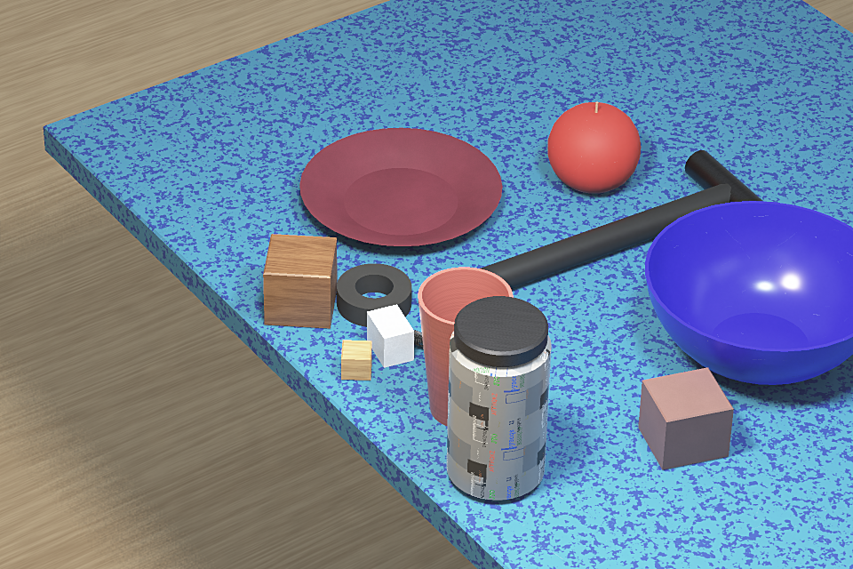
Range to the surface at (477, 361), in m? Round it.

The photo places the surface at (477, 361) at a depth of 2.0 meters.

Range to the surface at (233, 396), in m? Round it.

The photo places the surface at (233, 396) at a depth of 3.2 meters.

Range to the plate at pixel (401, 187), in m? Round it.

The photo places the plate at pixel (401, 187) at a depth of 2.4 meters.

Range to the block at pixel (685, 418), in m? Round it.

The photo places the block at pixel (685, 418) at a depth of 2.1 meters.

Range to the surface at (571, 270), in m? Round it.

The photo places the surface at (571, 270) at a depth of 2.4 meters.

